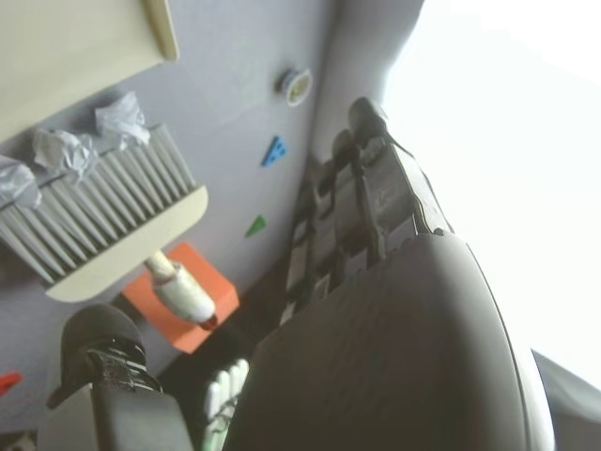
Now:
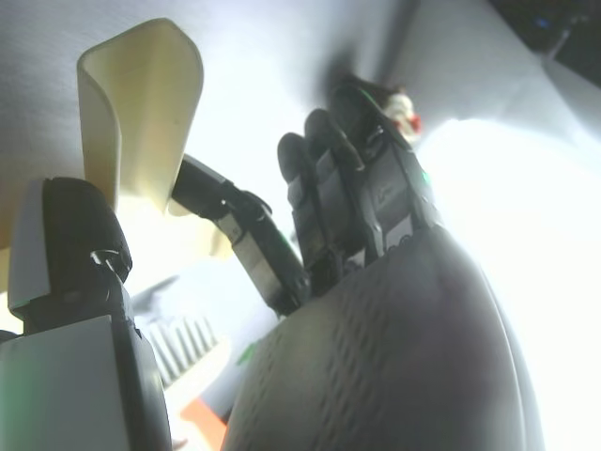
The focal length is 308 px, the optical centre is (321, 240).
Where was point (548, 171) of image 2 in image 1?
out of view
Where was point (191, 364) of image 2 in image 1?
[166, 205]
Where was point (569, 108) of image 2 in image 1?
out of view
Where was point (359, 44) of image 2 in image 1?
out of view
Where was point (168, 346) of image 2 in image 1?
[135, 181]
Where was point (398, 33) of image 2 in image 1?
out of view
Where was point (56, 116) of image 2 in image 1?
out of view
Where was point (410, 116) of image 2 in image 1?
out of view
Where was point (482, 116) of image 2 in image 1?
out of view
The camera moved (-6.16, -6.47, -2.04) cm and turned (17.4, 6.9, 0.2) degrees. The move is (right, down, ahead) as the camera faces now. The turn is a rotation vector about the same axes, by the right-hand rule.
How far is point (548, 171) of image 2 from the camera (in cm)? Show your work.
Match in image 1: out of view, so can't triangulate
Estimated depth ≈ 28.7 cm
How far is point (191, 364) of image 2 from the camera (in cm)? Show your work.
Match in image 1: (166, 205)
Lens distortion: small
Corrected for the turn = (166, 205) rotated by (-17.4, -6.9, -0.2) degrees = (114, 301)
Disparity in x = 114 − 191 = -77 px
Pixels from centre = 114 − 321 = -207 px
Depth = (focal length × move right − pixels from centre × move ahead) / disparity = (308 × (-6.16) − (-207) × (-2.04)) / (-77) = (-1897.28 − 422.28) / (-77) = -2319.56 / (-77) = 30.1 cm
